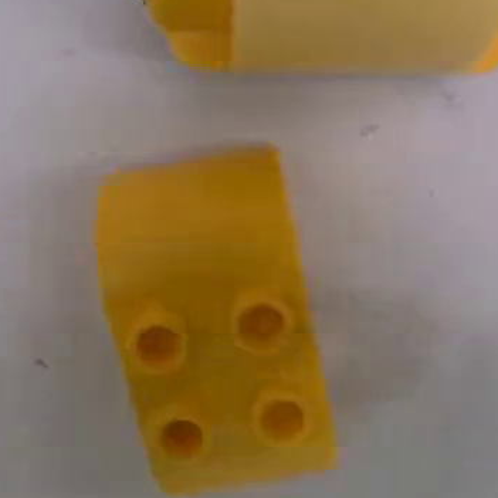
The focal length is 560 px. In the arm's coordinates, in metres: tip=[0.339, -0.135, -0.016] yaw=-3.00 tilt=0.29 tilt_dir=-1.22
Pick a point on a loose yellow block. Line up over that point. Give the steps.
Loose yellow block: at (213, 317)
Where the gripper would land: (249, 403)
Offset right in the picture: about -0.006 m
Offset up in the picture: about 0.018 m
Picture right, in the arm's axes = (cos(yaw), sin(yaw)) = (cos(-3.00), sin(-3.00)) = (-0.990, -0.141)
Picture up, in the arm's axes = (-sin(yaw), cos(yaw)) = (0.141, -0.990)
Move = offset right * picture right + offset up * picture up = -0.006 * (-0.990, -0.141) + 0.018 * (0.141, -0.990) = (0.008, -0.017) m
New position = tip + move = (0.339, -0.135) + (0.008, -0.017) = (0.347, -0.152) m
Length of the move = sqrt(0.008^2 + (-0.017)^2) = 0.019 m
Lined up before moving (within 0.02 m)? 0.019 < 0.02, so yes
